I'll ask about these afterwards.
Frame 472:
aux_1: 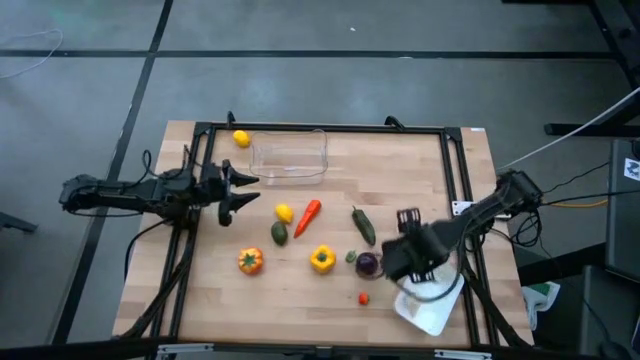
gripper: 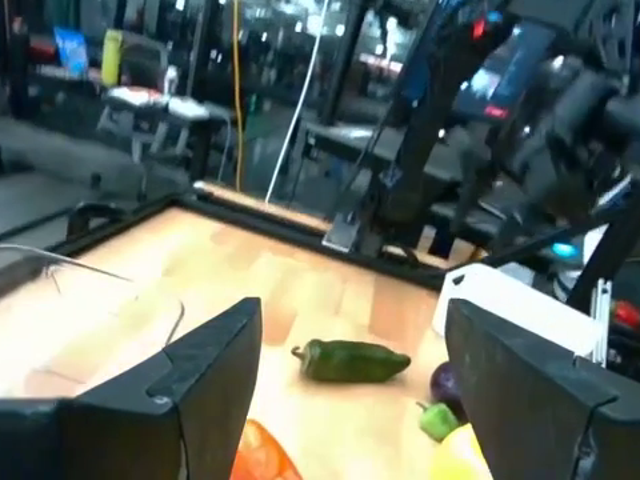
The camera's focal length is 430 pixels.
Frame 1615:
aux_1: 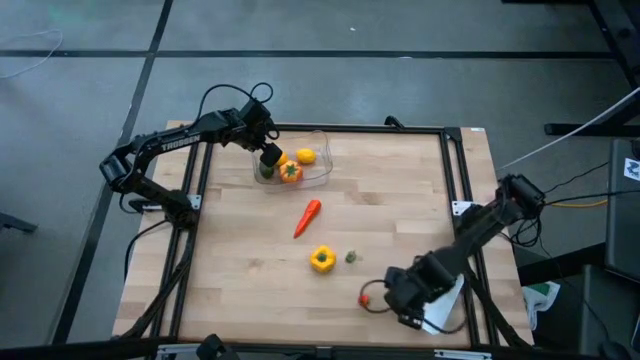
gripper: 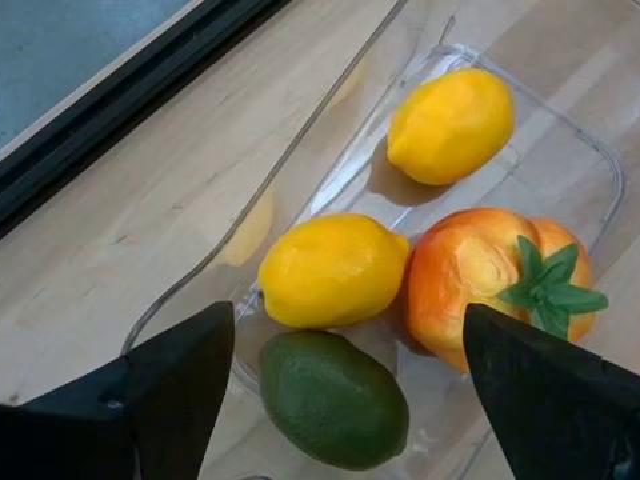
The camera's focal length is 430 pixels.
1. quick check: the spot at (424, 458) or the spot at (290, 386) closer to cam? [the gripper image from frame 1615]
the spot at (290, 386)
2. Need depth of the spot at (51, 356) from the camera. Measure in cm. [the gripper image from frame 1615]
22.0 centimeters
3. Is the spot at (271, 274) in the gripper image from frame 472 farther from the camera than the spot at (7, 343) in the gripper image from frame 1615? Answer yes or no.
yes
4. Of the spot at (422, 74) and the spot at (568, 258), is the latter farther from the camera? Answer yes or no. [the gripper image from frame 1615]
no
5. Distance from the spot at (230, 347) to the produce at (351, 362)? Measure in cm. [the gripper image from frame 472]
40.3 centimeters
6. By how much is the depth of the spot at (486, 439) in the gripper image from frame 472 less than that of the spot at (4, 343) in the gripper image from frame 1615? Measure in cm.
13.5 centimeters
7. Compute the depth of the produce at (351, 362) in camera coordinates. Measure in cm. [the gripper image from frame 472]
46.5 centimeters
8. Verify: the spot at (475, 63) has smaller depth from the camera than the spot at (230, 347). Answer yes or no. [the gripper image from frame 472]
no
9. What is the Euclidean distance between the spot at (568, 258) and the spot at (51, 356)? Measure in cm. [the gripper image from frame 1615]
25.0 centimeters
